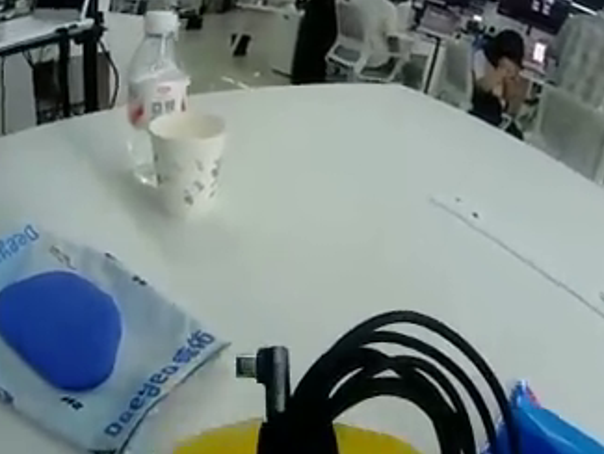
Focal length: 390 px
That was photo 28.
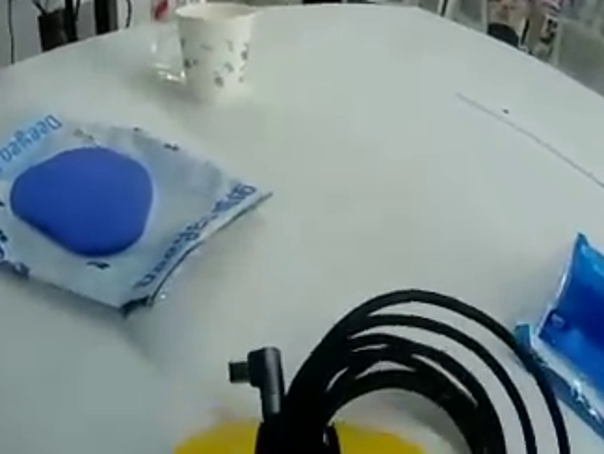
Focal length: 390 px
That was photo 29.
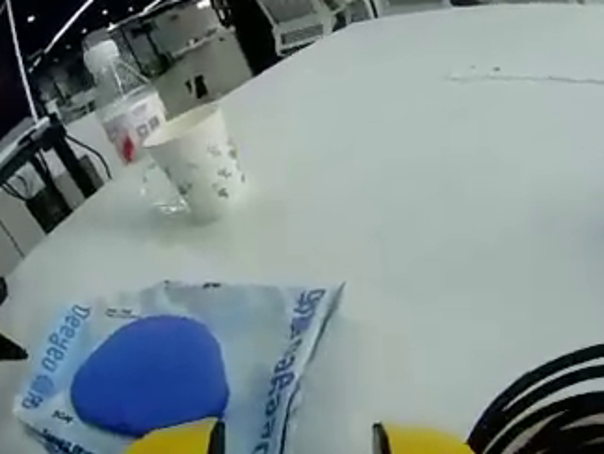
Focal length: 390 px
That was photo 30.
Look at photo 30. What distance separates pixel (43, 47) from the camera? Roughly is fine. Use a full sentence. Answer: The range from the camera to pixel (43, 47) is 404 cm.
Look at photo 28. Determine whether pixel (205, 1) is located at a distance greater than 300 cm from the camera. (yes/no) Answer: Yes.
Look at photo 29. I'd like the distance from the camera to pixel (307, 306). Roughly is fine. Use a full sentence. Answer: Along the camera's viewing axis, pixel (307, 306) is 18 cm out.
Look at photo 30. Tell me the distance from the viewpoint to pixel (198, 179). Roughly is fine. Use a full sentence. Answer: The z-distance from the camera to pixel (198, 179) is 30 cm.
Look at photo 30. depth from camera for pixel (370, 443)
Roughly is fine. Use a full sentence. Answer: Measured from the camera, pixel (370, 443) is 13 cm away.
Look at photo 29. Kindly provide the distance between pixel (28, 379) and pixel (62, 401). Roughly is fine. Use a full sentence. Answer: distance from pixel (28, 379) to pixel (62, 401) is roughly 2 cm
